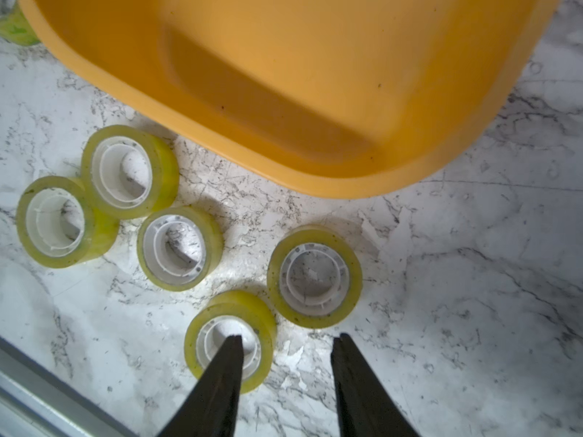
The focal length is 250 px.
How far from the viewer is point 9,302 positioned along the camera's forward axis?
6.29 inches

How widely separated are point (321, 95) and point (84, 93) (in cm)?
14.3

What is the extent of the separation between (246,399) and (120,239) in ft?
0.397

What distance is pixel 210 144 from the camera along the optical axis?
0.076 m

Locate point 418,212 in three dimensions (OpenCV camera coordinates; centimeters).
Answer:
(7.1, -0.3, 13.7)

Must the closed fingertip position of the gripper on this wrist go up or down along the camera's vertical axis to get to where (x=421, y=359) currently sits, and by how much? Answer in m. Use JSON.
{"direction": "down", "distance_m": 0.027}

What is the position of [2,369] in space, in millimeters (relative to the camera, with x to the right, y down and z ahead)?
(-194, 95, 163)

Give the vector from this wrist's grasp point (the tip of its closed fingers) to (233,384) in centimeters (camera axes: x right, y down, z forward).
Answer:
(-1.9, 0.4, -1.2)

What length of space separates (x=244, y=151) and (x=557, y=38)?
0.565ft

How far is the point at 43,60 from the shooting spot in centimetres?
14.5

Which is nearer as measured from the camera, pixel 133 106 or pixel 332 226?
pixel 133 106

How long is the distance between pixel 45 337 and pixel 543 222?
1.007 ft

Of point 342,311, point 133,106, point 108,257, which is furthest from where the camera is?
point 108,257

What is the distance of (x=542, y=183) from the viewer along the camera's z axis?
0.131 meters

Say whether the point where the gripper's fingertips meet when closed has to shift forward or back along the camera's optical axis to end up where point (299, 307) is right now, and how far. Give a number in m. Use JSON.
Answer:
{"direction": "forward", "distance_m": 0.035}

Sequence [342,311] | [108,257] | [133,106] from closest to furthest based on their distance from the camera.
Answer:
1. [133,106]
2. [342,311]
3. [108,257]

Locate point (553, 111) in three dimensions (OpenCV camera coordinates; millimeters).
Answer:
(136, -52, 128)

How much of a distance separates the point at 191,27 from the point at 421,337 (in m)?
0.208

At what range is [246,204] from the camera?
14.4 cm

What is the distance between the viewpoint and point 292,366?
14.9cm

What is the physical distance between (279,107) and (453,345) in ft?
0.522

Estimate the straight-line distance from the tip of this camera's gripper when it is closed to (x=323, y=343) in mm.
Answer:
58

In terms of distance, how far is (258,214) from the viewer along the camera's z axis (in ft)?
0.472

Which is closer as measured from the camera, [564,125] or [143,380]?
[564,125]

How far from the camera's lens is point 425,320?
0.142m

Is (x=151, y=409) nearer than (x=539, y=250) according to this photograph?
No

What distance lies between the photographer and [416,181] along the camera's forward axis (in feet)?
0.238
